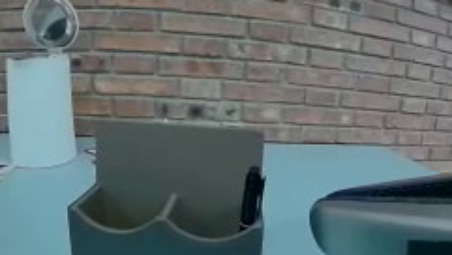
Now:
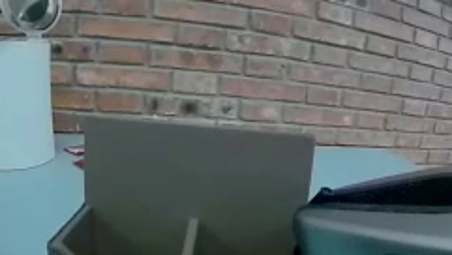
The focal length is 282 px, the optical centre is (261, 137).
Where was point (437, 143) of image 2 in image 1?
[439, 140]
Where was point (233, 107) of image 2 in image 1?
[236, 110]
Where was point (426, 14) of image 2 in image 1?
[422, 14]
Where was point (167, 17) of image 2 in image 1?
[173, 30]
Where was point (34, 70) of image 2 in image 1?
[57, 82]
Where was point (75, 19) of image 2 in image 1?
[92, 35]
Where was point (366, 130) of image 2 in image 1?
[365, 128]
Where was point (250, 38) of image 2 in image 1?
[249, 46]
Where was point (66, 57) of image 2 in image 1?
[85, 68]
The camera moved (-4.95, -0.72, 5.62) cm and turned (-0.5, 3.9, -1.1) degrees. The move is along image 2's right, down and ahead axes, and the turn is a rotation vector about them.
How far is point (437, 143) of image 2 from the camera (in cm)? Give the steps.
Match in image 1: (439, 140)
Lens distortion: too large to triangulate
Depth by eye ≈ 93.9 cm
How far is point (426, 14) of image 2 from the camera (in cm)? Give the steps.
Match in image 1: (422, 14)
Lens distortion: too large to triangulate
Depth by eye ≈ 79.9 cm
